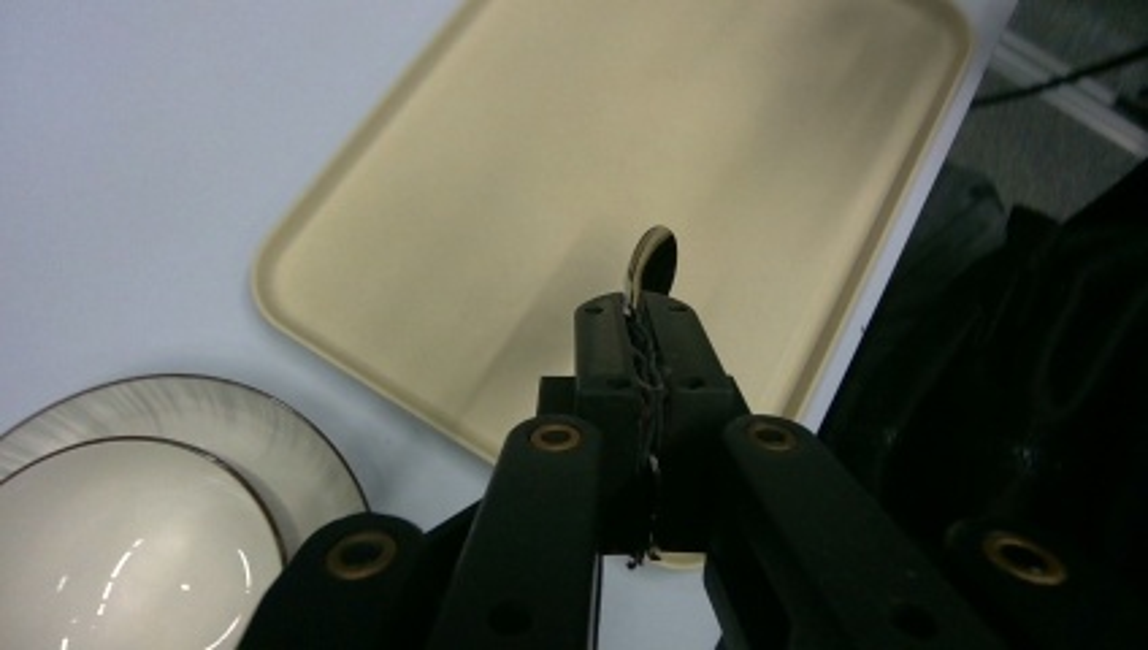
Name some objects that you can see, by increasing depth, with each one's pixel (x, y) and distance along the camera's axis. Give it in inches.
white plate: [131, 543]; 8.5 in
white plate: [304, 486]; 9.8 in
black bag: [995, 399]; 11.3 in
beige tray: [510, 180]; 12.4 in

